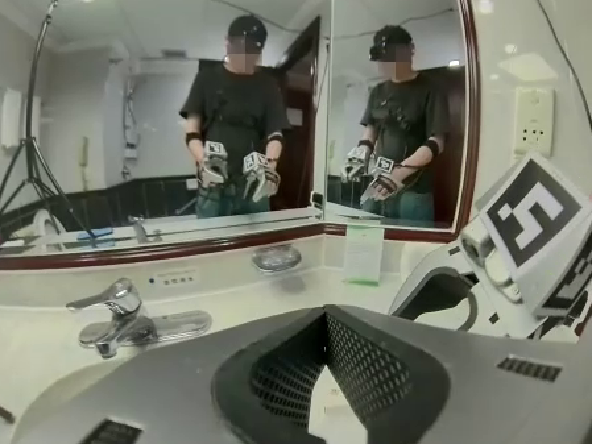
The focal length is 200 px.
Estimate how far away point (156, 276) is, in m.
0.334
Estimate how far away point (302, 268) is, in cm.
51.6
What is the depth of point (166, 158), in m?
1.895
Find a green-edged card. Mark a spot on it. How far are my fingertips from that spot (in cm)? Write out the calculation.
Where the fingertips would meet: pixel (334, 298), depth ≈ 11.0 cm
Green-edged card: pixel (361, 253), depth ≈ 47.5 cm
Ahead = object depth − fingertip depth = 47.5 − 11.0 = 36.5 cm
Right of the fingertips ≈ 9.4 cm
Down from the fingertips ≈ 6.1 cm
Total distance = √(ahead² + right² + down²) = √(36.5² + 9.4² + 6.1²) = 38.2 cm
